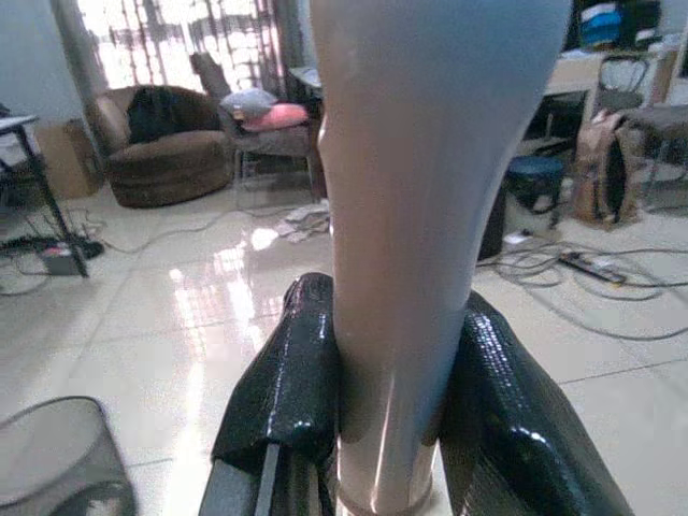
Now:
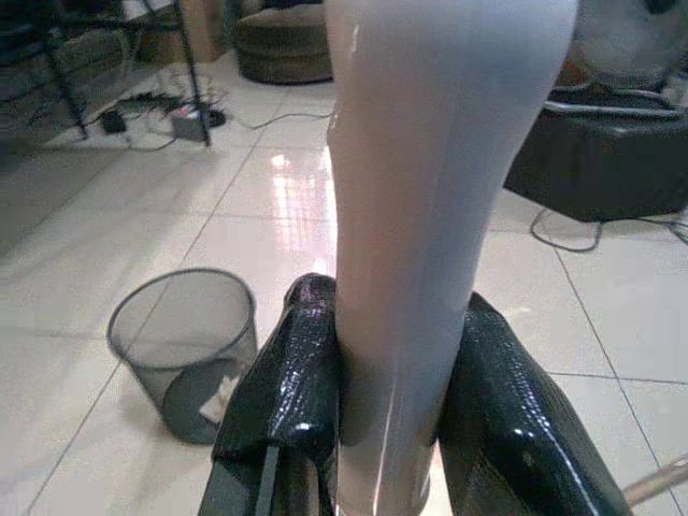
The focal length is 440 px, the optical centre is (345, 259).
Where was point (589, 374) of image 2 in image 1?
hidden
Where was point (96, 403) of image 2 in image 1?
out of view
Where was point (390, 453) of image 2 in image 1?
on the gripper
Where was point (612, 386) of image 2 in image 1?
hidden
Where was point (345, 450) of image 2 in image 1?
moved
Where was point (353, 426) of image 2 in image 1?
on the gripper
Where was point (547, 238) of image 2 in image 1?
hidden
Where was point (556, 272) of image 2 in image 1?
hidden
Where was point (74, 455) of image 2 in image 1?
out of view
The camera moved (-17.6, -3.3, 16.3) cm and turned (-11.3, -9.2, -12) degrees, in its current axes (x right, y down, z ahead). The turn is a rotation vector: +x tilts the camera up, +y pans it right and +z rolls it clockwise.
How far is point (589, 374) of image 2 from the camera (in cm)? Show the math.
Same point in image 1: hidden, so can't triangulate
Depth by eye ≈ 88.0 cm
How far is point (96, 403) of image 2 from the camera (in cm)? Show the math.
Same point in image 1: out of view, so can't triangulate
Depth by eye ≈ 82.5 cm
